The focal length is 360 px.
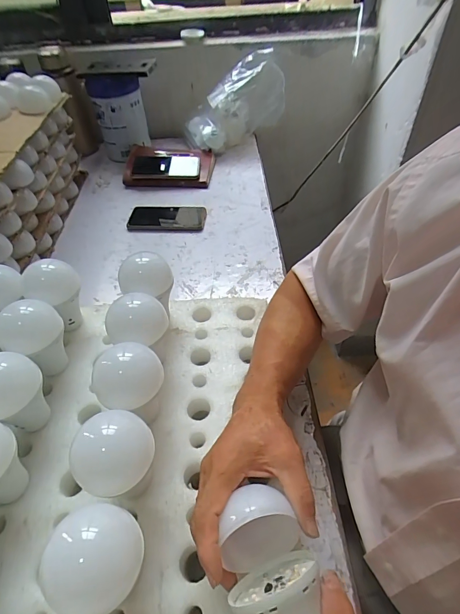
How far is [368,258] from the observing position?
0.339 meters

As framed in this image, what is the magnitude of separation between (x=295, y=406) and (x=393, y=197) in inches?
11.50

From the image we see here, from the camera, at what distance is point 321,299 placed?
1.322 ft

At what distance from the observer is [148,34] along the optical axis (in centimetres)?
88.3

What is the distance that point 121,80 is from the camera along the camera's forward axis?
803 mm

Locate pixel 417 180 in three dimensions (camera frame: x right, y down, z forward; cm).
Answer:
(14.3, -9.6, 27.2)

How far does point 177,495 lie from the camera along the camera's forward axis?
1.103 ft

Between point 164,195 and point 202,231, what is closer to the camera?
point 202,231

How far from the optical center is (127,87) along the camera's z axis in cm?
82.5

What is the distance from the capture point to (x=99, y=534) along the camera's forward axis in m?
0.246

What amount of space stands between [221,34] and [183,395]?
3.151 ft

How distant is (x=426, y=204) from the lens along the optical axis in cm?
25.7

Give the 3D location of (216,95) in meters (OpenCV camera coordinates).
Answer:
(-0.033, -0.536, 0.901)

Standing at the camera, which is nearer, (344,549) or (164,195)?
(344,549)

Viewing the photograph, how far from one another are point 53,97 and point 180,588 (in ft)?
2.867

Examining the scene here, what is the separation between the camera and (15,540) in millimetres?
320

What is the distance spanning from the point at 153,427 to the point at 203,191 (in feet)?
2.013

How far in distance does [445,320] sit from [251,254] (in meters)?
0.472

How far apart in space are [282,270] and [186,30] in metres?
0.707

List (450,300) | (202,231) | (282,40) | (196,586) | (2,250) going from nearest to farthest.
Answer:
1. (450,300)
2. (196,586)
3. (2,250)
4. (202,231)
5. (282,40)

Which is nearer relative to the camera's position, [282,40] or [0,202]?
[0,202]

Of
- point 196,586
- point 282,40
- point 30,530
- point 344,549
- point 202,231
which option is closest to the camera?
point 196,586

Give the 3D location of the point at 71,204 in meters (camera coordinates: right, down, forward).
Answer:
(-0.368, -0.237, 0.822)
